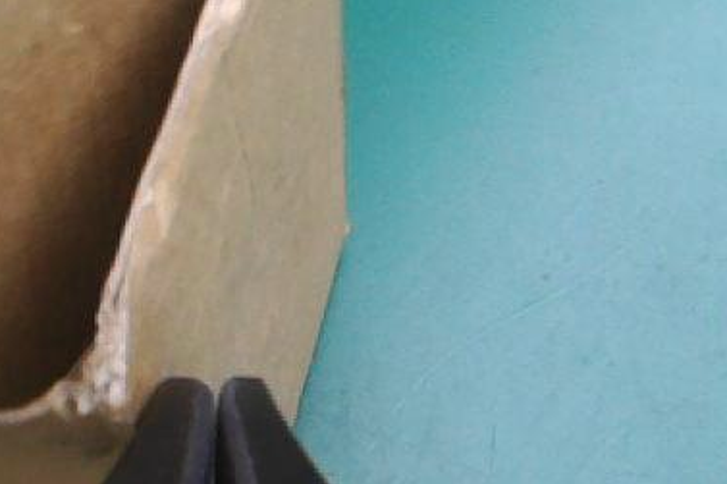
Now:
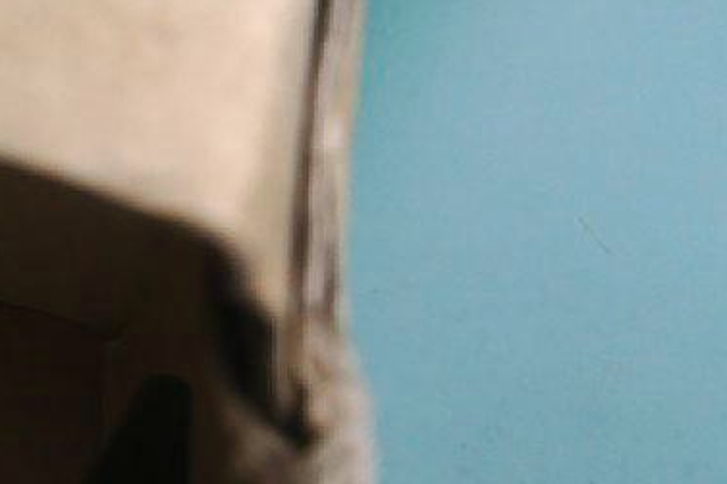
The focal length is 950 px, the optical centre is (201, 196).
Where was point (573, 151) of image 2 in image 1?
out of view
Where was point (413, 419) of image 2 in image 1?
[563, 176]
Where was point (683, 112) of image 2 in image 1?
out of view
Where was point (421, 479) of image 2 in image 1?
[563, 218]
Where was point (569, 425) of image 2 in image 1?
[703, 185]
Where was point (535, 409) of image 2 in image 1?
[673, 172]
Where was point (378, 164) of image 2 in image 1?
out of view
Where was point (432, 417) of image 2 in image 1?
[580, 175]
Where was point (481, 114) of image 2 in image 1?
out of view
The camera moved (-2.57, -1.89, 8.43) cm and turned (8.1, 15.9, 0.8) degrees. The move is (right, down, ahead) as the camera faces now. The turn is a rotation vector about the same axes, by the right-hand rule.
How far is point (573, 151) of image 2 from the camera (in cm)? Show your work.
Match in image 1: out of view, so can't triangulate
Depth by eye ≈ 30.5 cm
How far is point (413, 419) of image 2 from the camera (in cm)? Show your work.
Match in image 1: (563, 176)
Lens distortion: small
Without the rotation = (563, 176) rotated by (-8.1, -15.9, -0.8) degrees = (285, 306)
Parallax in x = 285 − 413 = -128 px
Pixels from centre = 285 − 201 = 84 px
Depth = (focal length × move right − pixels from centre × move ahead) / parallax = (950 × (-2.57) − 84 × 8.43) / (-128) = (-2441.5 − 708.12) / (-128) = -3149.62 / (-128) = 24.6 cm
